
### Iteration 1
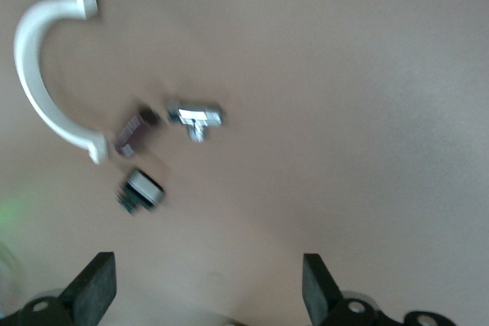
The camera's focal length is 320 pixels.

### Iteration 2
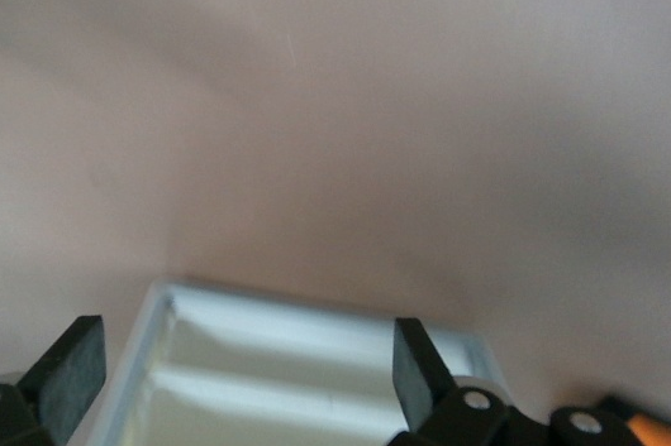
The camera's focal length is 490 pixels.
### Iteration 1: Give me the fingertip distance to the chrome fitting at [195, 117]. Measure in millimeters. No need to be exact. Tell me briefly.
It's 205 millimetres.

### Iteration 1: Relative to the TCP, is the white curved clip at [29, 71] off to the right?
no

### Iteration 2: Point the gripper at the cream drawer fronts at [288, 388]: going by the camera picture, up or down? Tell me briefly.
The answer is down.

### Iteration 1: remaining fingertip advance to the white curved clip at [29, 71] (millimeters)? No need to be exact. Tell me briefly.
210 millimetres along the approach axis.

